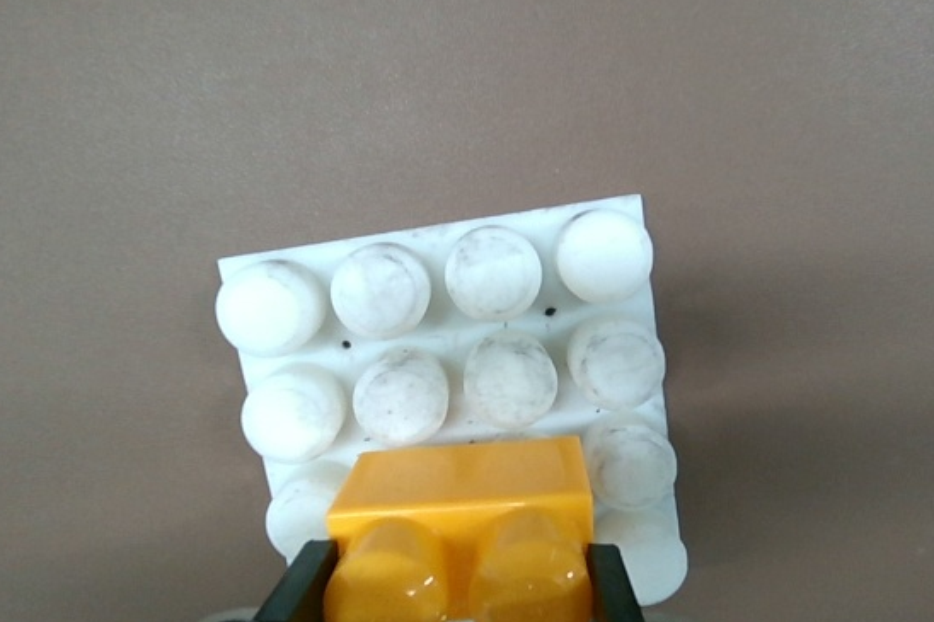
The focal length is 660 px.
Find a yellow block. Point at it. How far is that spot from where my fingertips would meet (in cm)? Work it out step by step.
Where the fingertips would meet: at (461, 575), depth ≈ 16.4 cm
Yellow block: at (472, 530), depth ≈ 15.4 cm
Ahead = object depth - fingertip depth = 15.4 - 16.4 = -1.0 cm
Right of the fingertips ≈ 0.3 cm
Down from the fingertips ≈ -1.5 cm
Total distance = sqrt(ahead^2 + right^2 + down^2) = sqrt((-1.0)^2 + 0.3^2 + (-1.5)^2) = 1.8 cm
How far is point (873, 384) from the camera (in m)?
0.22
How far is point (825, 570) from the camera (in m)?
0.23
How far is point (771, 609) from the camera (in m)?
0.23
